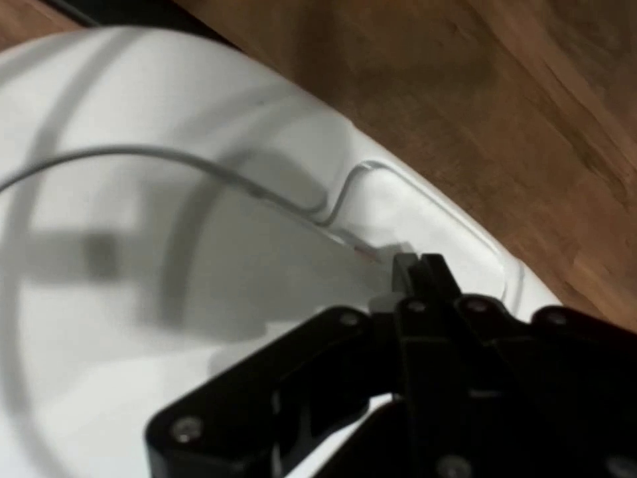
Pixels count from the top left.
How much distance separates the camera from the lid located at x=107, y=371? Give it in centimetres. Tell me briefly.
The camera is 15.9 centimetres from the lid located at x=107, y=371.

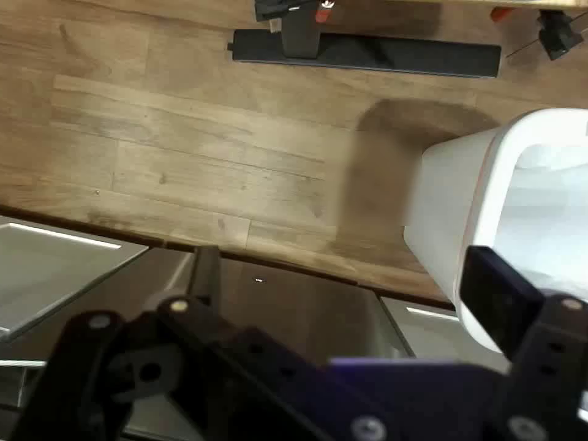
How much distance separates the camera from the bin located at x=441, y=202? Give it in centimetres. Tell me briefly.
The camera is 97.8 centimetres from the bin located at x=441, y=202.

